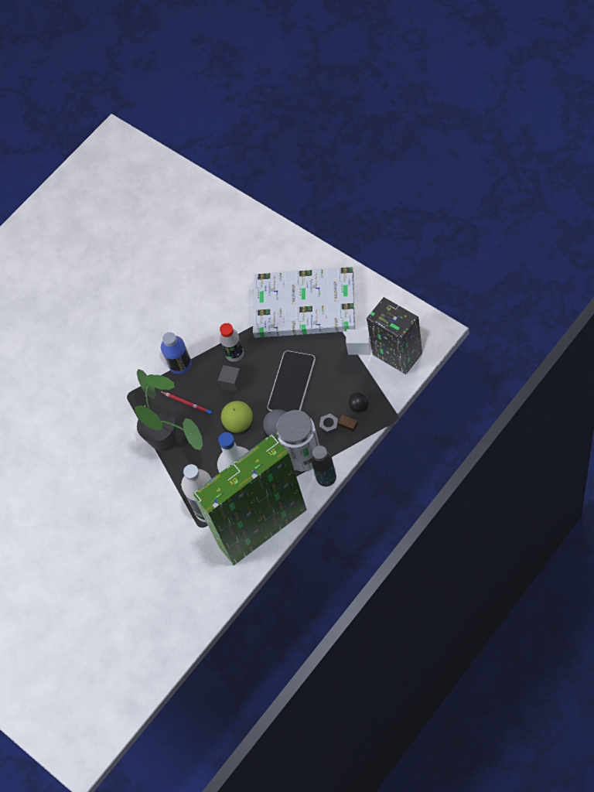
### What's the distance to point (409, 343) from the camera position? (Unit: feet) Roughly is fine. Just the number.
10

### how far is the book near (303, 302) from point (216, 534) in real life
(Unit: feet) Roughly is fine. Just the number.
2

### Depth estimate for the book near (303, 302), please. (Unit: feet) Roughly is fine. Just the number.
10

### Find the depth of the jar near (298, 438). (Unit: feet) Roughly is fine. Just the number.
9

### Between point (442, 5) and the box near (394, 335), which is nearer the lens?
box near (394, 335)

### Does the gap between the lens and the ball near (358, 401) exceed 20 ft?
No

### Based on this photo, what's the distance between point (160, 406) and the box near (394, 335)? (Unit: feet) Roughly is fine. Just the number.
2

